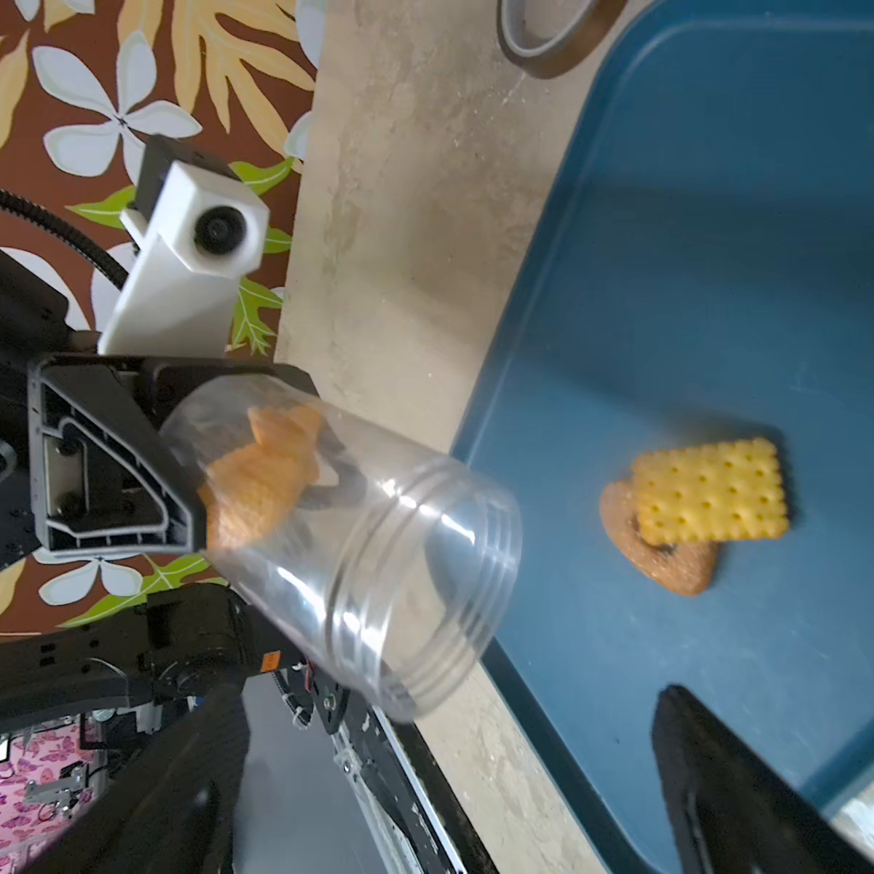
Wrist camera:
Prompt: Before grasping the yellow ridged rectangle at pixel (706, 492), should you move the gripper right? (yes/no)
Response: yes

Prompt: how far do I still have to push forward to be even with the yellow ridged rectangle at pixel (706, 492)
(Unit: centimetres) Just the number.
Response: 8.7

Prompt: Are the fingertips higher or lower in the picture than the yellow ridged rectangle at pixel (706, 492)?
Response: lower

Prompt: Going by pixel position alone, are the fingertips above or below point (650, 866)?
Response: above

